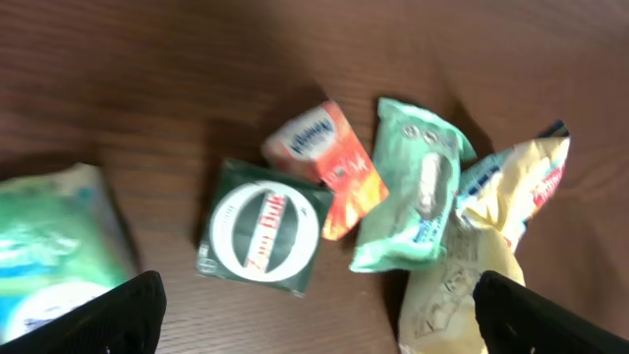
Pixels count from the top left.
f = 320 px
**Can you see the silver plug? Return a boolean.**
False

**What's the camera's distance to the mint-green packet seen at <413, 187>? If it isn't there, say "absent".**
Looks like 208 millimetres.

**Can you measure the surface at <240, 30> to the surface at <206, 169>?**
About 89 millimetres, straight-line.

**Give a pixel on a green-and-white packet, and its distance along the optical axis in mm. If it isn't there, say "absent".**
<49, 257>, 128 millimetres

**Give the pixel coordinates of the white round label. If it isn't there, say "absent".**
<261, 228>

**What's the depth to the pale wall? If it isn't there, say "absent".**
absent

